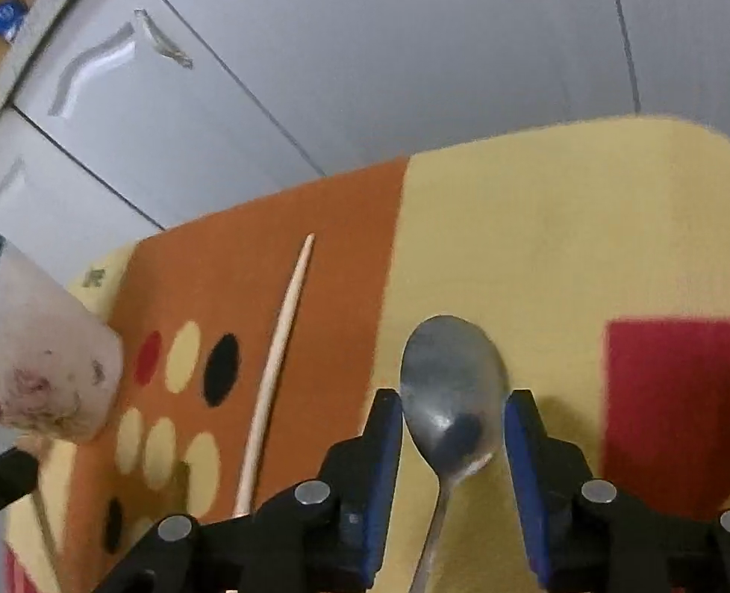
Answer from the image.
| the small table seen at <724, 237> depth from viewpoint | 12 cm |
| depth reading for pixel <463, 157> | 20 cm |
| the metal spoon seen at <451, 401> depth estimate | 13 cm |
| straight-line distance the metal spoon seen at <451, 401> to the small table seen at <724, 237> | 11 cm |
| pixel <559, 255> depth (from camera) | 15 cm |
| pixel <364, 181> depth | 22 cm |
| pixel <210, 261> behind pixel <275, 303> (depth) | 5 cm |
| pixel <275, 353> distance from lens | 20 cm |
